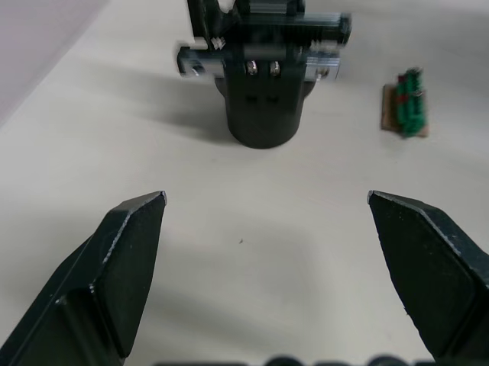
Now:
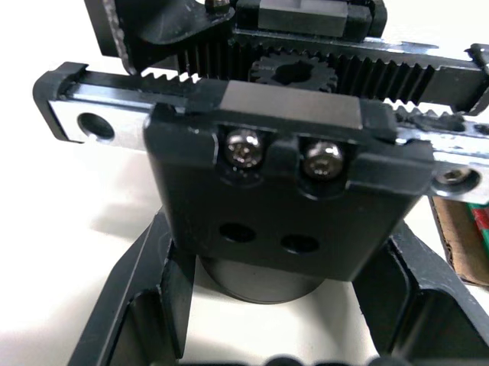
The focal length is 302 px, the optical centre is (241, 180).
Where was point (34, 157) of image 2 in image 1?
[162, 69]
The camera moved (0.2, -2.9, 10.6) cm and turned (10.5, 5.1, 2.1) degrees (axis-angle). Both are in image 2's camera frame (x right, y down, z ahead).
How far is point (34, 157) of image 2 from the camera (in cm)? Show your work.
Match in image 1: (162, 69)
Lens distortion: small
Corrected for the turn = (162, 69) rotated by (-10.5, -5.1, -2.1) degrees = (134, 130)
Parallax in x = 134 − 34 = 100 px
Pixels from centre = 134 − 241 = -107 px
Depth = (focal length × move right − pixels from centre × move ahead) ÷ parallax = (302 × 0.2 − (-107) × 10.6) ÷ 100 = (60.4 − (-1134.2)) ÷ 100 = 1194.6 ÷ 100 = 11.9 cm
